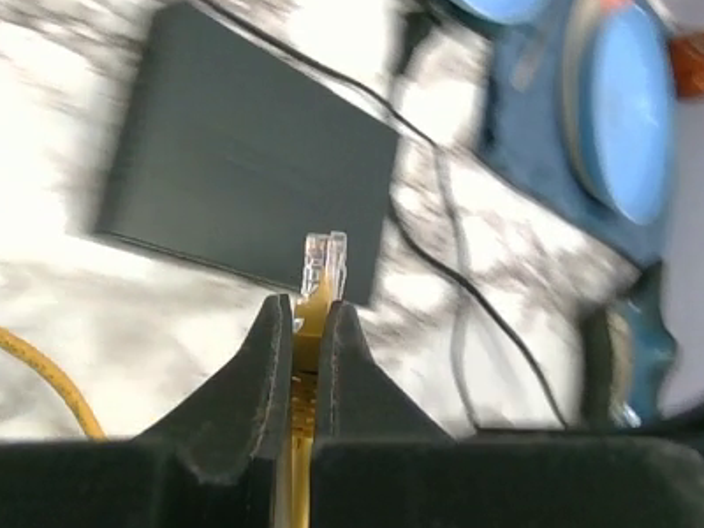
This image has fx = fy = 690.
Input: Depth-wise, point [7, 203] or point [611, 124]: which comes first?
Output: point [7, 203]
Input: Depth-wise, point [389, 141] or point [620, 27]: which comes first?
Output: point [389, 141]
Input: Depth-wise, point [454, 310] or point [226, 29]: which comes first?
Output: point [226, 29]
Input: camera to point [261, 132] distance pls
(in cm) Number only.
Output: 30.0
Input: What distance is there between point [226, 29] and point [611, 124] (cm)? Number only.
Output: 45.1
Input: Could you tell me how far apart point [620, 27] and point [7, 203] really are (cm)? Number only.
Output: 56.6
